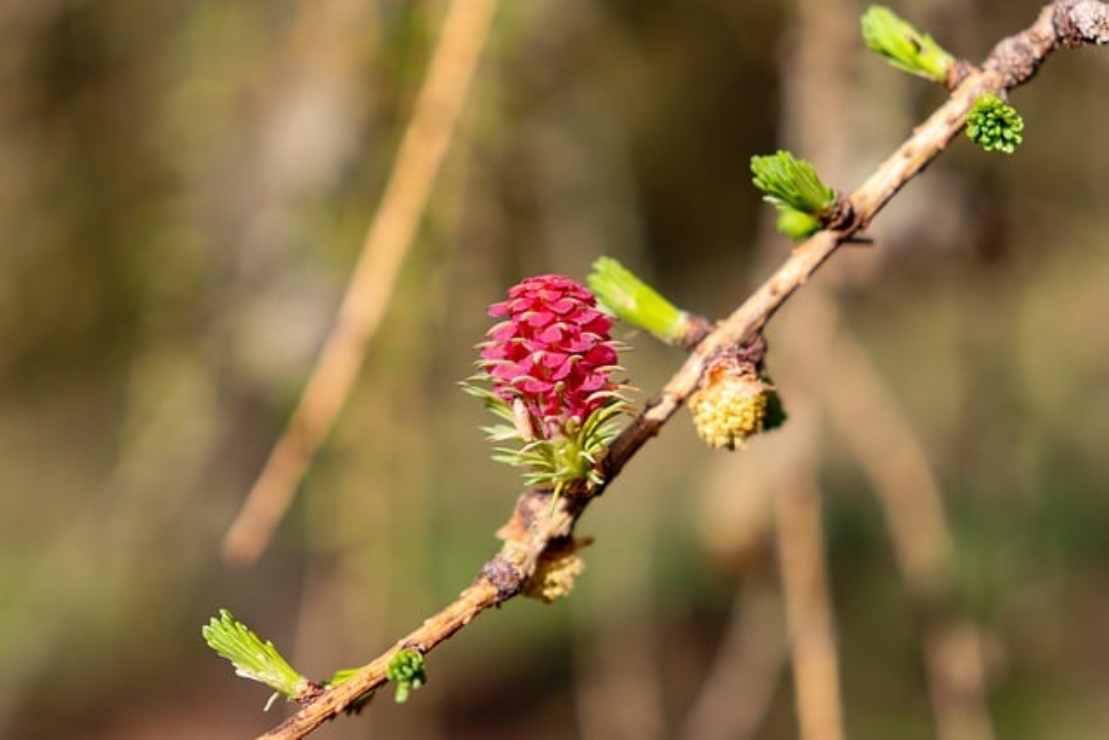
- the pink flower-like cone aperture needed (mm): 14
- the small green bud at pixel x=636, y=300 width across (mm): 4
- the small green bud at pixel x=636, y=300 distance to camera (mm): 181
